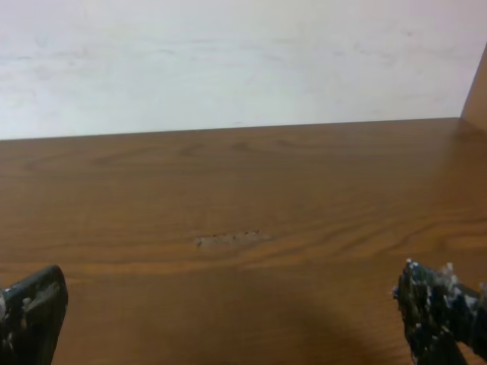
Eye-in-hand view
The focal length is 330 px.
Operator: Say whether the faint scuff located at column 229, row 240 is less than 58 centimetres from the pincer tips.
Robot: yes
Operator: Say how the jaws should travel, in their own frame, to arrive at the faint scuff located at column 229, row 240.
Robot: right 0.2 centimetres, down 13.4 centimetres, forward 22.4 centimetres
